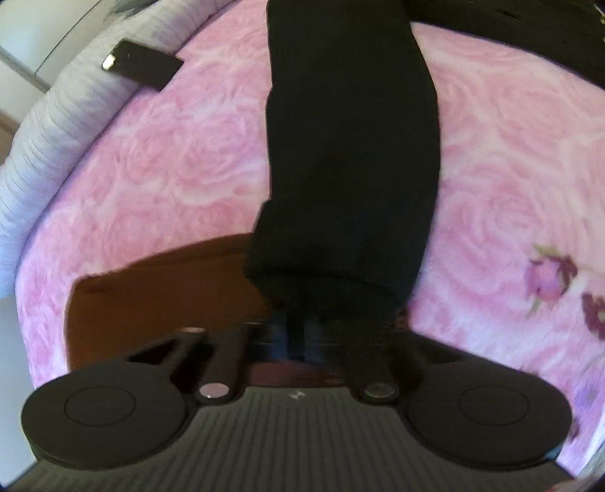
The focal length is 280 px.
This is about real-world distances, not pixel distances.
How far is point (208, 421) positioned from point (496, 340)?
0.524 feet

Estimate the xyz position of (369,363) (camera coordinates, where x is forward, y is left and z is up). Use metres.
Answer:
(0.072, -0.018, -0.031)

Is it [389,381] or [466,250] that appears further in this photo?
[466,250]

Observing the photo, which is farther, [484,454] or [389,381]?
[389,381]

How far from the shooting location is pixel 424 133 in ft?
0.541

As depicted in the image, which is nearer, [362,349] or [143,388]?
[143,388]

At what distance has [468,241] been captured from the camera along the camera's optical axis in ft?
0.503

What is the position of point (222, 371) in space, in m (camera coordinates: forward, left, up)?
(0.067, 0.021, -0.031)

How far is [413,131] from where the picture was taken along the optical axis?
0.165 meters

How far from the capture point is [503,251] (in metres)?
0.143

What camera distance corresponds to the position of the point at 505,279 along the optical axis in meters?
0.140

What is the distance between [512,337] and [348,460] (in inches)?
5.74

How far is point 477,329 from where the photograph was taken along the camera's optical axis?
14.0 cm

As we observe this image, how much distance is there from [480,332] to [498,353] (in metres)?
0.019

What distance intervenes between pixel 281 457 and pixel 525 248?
6.94 inches

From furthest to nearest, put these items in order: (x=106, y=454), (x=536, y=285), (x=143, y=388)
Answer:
(x=536, y=285)
(x=143, y=388)
(x=106, y=454)

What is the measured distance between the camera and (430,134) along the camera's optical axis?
0.165m

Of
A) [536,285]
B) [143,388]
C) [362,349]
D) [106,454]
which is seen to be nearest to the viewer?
[106,454]

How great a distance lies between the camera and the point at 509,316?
133mm

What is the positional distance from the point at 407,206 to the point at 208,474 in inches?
6.22

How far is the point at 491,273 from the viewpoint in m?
0.144

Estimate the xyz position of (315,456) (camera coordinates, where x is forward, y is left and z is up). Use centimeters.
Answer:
(4.4, -0.2, -3.9)
